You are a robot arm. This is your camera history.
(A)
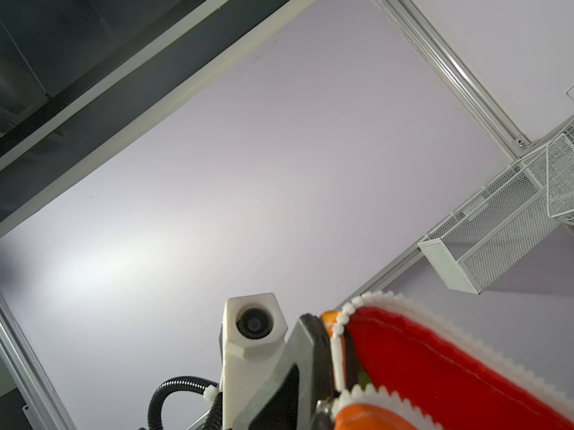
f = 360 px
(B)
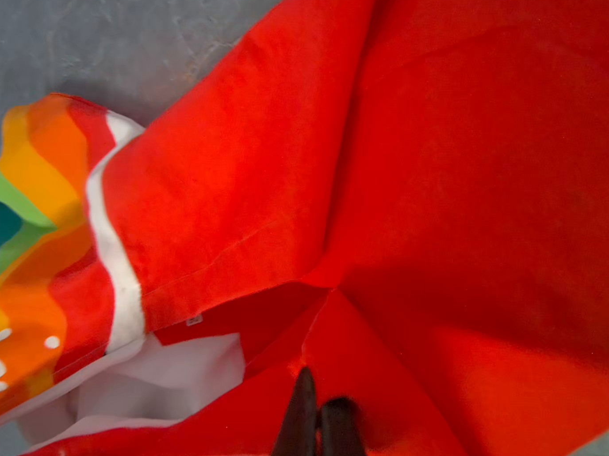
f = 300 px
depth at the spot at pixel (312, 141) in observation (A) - 771 millimeters
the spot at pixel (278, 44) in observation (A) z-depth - 828 millimeters
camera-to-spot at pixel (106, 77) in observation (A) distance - 2069 millimeters
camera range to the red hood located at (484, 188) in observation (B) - 101 millimeters
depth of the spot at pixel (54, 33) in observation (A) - 2362 millimeters
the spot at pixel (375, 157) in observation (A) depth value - 742 millimeters
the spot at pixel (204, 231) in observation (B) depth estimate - 143 millimeters
